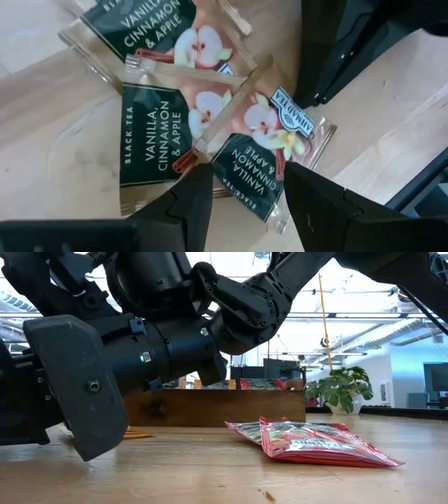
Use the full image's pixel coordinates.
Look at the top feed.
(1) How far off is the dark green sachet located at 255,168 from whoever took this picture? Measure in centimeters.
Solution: 11.7 cm
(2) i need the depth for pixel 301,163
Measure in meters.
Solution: 0.135 m
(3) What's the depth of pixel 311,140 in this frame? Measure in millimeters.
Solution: 137 mm
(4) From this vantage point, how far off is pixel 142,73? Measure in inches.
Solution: 3.8 in
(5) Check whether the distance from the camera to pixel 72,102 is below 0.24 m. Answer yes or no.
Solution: yes
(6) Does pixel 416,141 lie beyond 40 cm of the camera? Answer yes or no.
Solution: no
